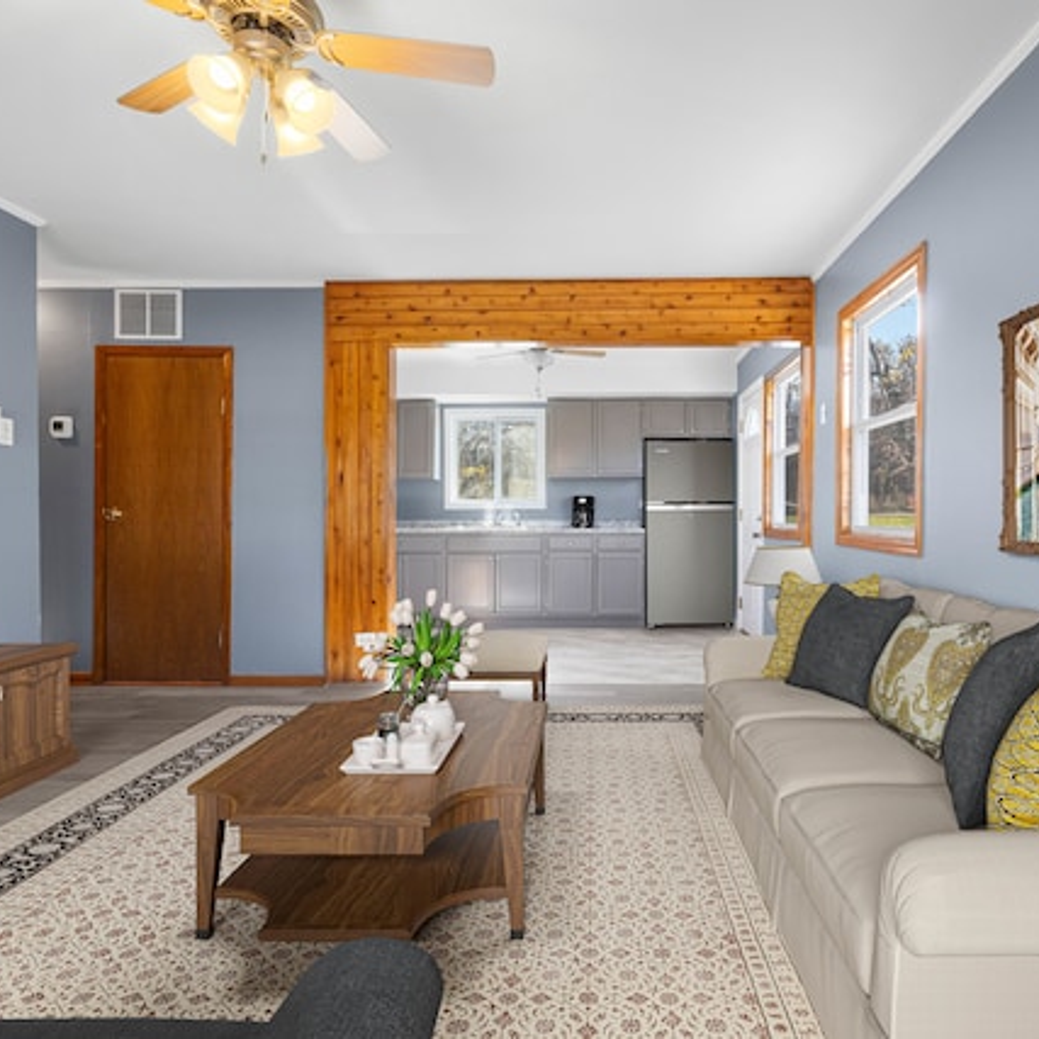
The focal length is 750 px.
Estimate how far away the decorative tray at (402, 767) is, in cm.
207.4
